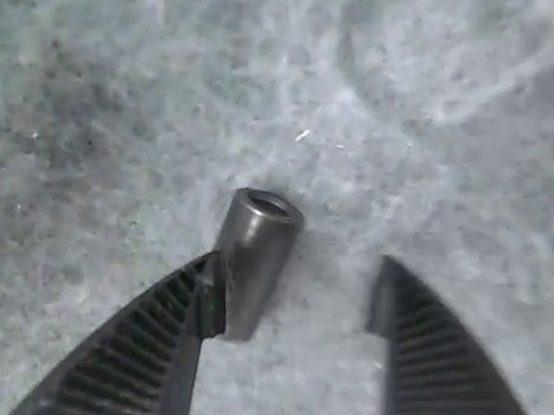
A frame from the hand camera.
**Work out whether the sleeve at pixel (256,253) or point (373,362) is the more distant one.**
Point (373,362) is further.

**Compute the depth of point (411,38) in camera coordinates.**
Roughly 13.1cm.

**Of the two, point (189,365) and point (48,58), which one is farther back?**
Point (48,58) is farther.

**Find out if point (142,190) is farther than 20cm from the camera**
no

